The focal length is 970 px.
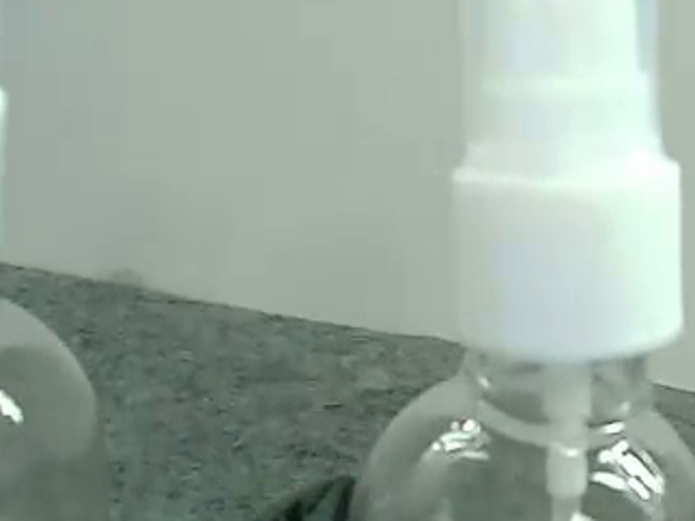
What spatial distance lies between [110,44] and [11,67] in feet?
0.114

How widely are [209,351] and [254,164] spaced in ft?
0.193

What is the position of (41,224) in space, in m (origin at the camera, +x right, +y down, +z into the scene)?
(-0.099, -0.011, 0.339)

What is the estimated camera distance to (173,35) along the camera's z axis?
299 mm

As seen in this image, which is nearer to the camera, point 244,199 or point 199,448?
point 199,448

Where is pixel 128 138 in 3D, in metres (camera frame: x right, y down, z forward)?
(-0.067, -0.037, 0.317)

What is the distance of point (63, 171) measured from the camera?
0.328m

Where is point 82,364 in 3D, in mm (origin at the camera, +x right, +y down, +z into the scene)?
(-74, 30, 291)

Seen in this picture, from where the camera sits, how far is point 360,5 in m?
0.279

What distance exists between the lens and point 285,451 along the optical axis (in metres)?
0.255

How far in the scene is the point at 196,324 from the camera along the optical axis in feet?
1.033

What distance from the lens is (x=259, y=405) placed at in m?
0.274

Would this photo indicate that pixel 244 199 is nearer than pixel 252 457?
No

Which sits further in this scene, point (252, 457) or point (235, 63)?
point (235, 63)

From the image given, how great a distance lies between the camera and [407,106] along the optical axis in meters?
0.286

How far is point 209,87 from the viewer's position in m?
0.302

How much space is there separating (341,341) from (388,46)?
9.1cm

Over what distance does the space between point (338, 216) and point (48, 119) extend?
0.312ft

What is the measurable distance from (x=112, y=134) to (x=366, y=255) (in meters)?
0.086

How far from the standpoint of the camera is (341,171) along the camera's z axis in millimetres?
300

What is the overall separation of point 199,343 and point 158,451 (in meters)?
0.054
